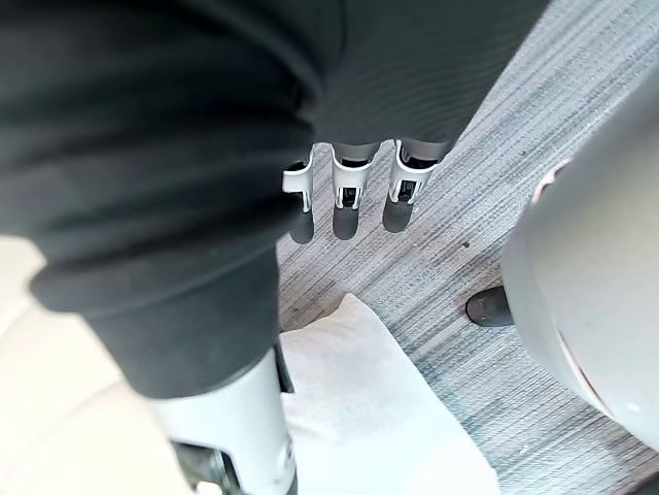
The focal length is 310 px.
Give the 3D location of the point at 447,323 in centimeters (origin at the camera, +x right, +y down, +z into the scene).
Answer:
(23.2, 11.6, 57.3)

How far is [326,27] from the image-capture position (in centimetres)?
5.4

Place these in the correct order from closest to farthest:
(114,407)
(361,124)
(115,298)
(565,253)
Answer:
(115,298)
(361,124)
(565,253)
(114,407)

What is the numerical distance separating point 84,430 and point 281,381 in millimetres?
463

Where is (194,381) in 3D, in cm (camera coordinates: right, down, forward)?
(-2.6, 2.5, 6.5)

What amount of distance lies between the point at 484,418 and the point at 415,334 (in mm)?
172

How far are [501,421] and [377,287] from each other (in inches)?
12.07

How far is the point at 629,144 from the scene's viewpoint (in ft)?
0.405

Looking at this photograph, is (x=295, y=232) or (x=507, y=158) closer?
(x=295, y=232)

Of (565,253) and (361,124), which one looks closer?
(361,124)

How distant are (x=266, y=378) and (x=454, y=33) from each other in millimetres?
84

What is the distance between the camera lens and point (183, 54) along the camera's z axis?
42 mm

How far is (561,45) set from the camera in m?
0.561

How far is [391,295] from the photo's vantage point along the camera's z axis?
62.3cm

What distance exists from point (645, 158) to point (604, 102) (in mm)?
586

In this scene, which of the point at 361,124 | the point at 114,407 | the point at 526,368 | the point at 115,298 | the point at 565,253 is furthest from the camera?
the point at 526,368

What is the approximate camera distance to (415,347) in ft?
1.938

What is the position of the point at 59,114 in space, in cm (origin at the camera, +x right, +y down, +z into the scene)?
(-3.3, -1.8, 3.9)

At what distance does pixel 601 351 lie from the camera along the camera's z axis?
0.460 feet

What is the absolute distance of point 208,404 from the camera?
2.66 inches

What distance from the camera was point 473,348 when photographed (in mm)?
549

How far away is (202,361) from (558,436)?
628mm
